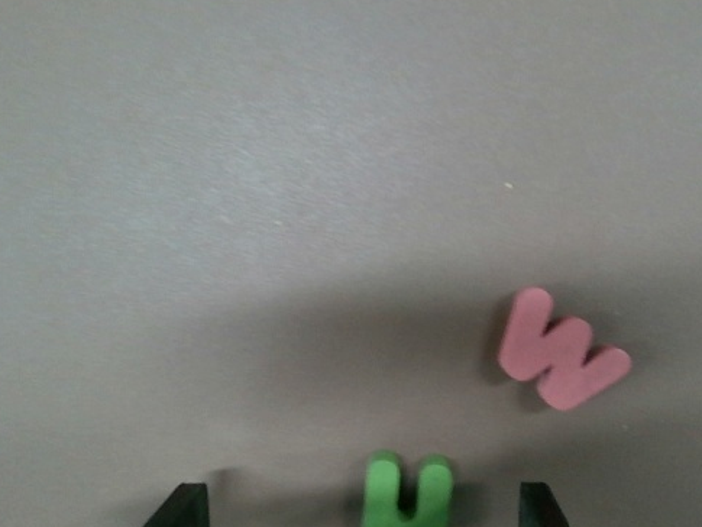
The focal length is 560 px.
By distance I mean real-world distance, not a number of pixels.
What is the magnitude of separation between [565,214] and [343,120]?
6.8cm

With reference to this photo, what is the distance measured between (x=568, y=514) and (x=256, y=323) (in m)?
0.107

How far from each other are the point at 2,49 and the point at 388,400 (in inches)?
5.68

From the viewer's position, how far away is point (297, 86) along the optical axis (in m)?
0.159

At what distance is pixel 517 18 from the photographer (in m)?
0.154

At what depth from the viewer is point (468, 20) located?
0.155m

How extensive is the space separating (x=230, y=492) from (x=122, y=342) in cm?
5.3

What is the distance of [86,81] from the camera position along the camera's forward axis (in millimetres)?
163

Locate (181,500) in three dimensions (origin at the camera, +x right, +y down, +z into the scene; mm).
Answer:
(-42, 59, 141)

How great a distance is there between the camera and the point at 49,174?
16.4 cm

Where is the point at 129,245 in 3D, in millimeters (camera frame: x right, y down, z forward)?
(-62, -5, 163)

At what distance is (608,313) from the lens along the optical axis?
0.155m

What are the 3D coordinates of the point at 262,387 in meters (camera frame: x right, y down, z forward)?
(-0.025, 0.035, 0.162)

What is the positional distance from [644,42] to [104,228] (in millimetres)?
160

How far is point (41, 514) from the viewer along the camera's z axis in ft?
0.548

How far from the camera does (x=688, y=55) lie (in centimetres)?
15.1

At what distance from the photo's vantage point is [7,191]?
16.5 cm

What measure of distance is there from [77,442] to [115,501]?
0.067 ft
